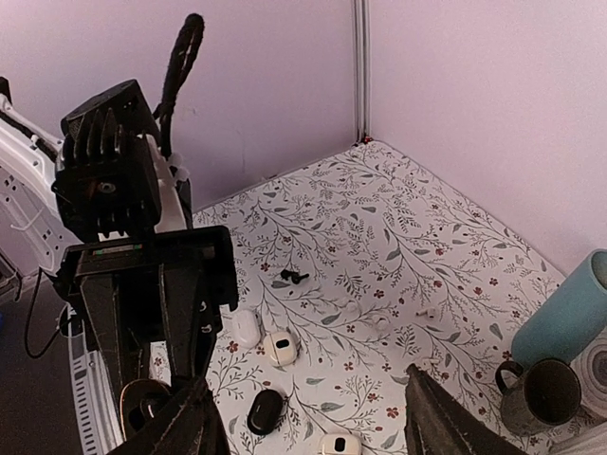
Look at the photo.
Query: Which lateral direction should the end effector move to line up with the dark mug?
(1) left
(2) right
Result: 2
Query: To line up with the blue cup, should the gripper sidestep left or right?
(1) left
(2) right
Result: 2
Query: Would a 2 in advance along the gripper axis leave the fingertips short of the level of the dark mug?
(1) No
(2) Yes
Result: 2
